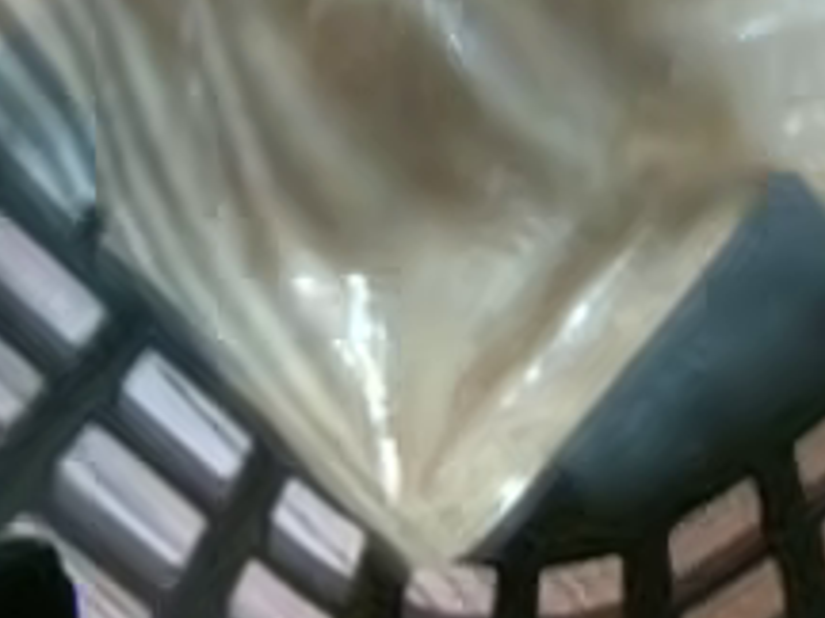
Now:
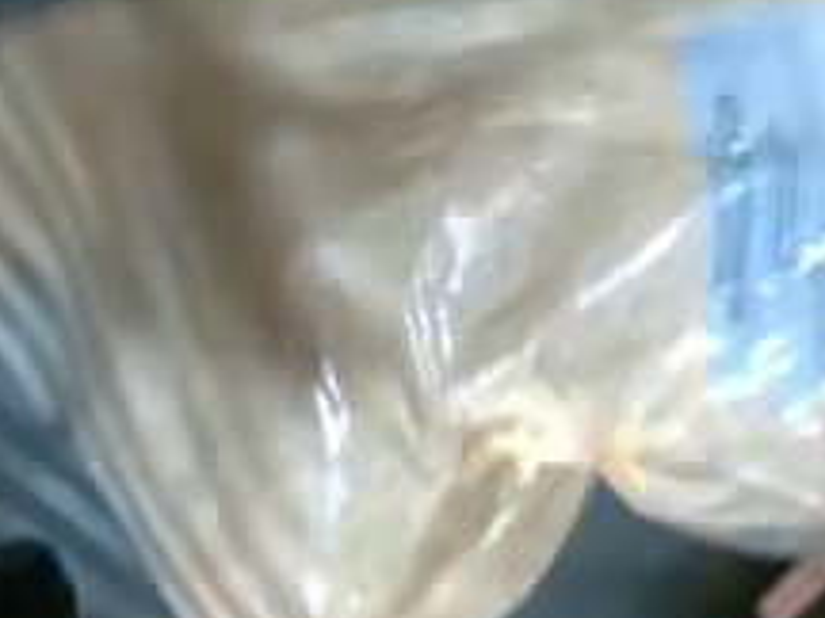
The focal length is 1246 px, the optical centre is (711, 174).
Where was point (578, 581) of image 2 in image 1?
[734, 286]
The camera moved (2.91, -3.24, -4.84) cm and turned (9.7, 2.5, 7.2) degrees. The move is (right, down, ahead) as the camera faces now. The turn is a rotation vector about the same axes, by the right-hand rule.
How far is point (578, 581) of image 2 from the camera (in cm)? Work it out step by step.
In image 1: (734, 286)
Lens distortion: small
Without the rotation = (734, 286) rotated by (-9.7, -2.5, -7.2) degrees = (707, 503)
Parallax in x = 707 - 578 = 129 px
Pixels from centre = 707 - 711 = -4 px
Depth = (focal length × move right - pixels from centre × move ahead) / parallax = (1246 × 2.91 - (-4) × (-4.84)) / 129 = (3625.86 - 19.36) / 129 = 3606.5 / 129 = 28.0 cm
